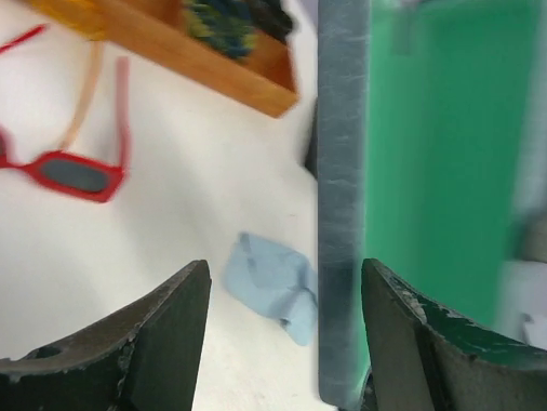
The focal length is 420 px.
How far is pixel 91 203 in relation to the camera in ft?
1.156

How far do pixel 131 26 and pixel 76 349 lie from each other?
1.364ft

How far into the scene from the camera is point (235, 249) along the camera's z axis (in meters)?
0.434

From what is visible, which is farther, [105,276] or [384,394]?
[105,276]

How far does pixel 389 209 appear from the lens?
14.7cm

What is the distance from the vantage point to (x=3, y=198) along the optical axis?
1.017 feet

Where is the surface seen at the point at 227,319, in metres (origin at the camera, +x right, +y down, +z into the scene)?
(-0.042, 0.106, 0.392)

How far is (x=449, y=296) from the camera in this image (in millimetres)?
156

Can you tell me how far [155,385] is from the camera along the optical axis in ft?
0.284

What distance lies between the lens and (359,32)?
0.380 feet

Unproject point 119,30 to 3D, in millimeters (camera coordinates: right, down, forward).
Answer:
(-153, -174, 426)

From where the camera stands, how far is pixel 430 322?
0.086 m

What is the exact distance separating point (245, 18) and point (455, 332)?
0.499 meters

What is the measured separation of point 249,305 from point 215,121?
0.217m

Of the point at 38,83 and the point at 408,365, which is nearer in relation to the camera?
the point at 408,365

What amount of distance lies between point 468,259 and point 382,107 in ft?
0.219

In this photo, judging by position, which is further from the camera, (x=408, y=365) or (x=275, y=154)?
(x=275, y=154)
